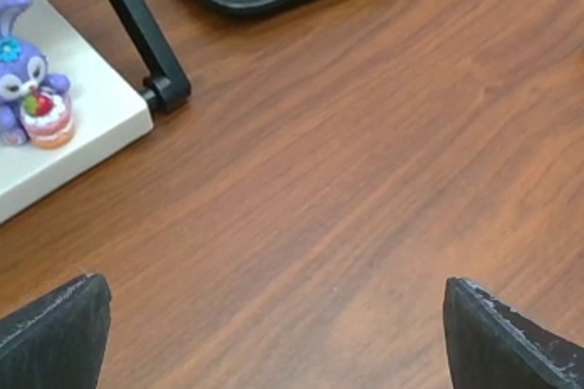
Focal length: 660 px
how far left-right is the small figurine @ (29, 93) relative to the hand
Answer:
left by 5.6 inches
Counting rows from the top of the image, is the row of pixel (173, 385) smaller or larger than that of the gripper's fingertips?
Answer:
larger
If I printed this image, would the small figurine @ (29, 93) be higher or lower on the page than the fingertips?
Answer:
higher
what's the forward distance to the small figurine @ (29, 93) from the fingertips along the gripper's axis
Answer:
around 7.4 inches
